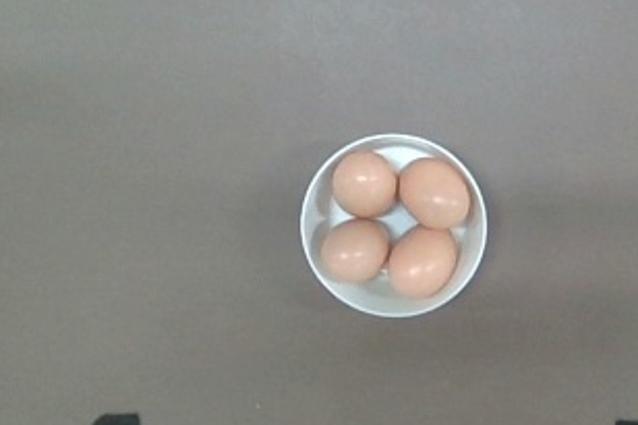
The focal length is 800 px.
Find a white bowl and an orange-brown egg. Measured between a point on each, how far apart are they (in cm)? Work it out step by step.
White bowl: pixel (375, 299), depth ≈ 53.7 cm
Orange-brown egg: pixel (357, 247), depth ≈ 51.4 cm
Gap across the image ≈ 3.9 cm
Depth gap = 53.7 - 51.4 = 2.3 cm
Straight-line distance = √(gap across the image² + depth gap²) = √(3.9² + 2.3²) = 4.5 cm
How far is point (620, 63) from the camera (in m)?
0.545
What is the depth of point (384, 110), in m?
0.552
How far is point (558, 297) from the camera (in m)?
0.563
